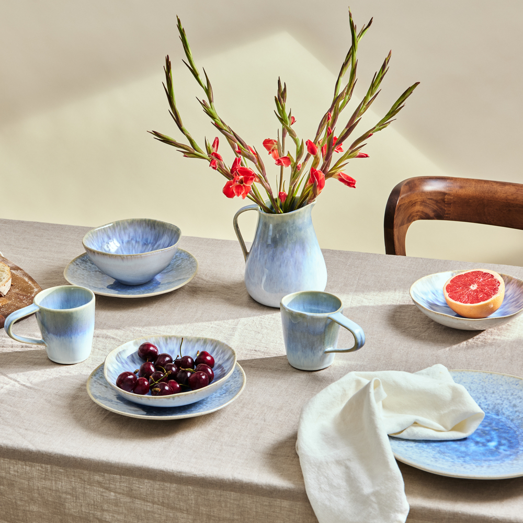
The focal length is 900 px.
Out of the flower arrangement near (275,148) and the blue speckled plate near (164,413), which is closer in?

blue speckled plate

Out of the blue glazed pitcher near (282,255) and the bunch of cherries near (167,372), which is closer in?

bunch of cherries

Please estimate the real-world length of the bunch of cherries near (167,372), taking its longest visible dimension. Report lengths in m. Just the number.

0.137

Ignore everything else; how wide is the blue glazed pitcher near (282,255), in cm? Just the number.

15.6

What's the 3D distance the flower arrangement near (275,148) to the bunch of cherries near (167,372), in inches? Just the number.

18.4

